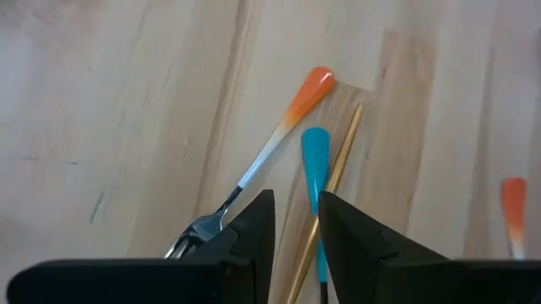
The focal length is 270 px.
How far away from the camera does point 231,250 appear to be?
6.1cm

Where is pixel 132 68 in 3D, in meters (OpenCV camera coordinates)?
(-0.085, -0.052, 0.165)

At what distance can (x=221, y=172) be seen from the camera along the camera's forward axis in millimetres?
169

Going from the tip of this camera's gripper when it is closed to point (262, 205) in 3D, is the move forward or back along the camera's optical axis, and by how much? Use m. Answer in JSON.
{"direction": "back", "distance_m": 0.020}

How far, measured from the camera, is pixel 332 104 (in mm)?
184

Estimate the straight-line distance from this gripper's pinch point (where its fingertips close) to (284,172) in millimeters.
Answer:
66

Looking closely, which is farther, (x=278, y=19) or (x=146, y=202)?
(x=278, y=19)

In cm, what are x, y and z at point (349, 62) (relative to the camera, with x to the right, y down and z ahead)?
(5.3, -6.3, 18.8)

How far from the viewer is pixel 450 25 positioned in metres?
0.203

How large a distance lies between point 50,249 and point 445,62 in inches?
11.15

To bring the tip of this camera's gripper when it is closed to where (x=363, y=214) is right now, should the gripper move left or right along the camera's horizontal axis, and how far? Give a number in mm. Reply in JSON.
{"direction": "right", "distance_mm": 17}

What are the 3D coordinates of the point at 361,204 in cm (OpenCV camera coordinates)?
(5.9, 3.3, 18.2)

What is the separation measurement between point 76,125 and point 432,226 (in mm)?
237

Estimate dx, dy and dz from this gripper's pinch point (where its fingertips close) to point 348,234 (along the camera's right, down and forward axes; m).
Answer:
(0.011, 0.003, -0.035)

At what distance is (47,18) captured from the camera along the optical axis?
0.159 m

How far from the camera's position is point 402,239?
0.067m

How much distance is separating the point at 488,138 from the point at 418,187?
0.229 feet

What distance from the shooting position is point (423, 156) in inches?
7.56

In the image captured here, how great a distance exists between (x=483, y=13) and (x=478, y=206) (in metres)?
0.147

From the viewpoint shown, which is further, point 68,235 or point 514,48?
point 514,48

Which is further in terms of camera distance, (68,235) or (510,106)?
(510,106)

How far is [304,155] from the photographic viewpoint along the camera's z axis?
6.95 inches

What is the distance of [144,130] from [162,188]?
0.120 ft

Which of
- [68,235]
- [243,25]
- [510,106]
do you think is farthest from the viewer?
[510,106]

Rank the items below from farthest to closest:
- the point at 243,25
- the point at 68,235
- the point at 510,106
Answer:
1. the point at 510,106
2. the point at 243,25
3. the point at 68,235

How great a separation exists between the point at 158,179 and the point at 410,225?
168mm

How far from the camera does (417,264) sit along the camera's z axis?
47mm
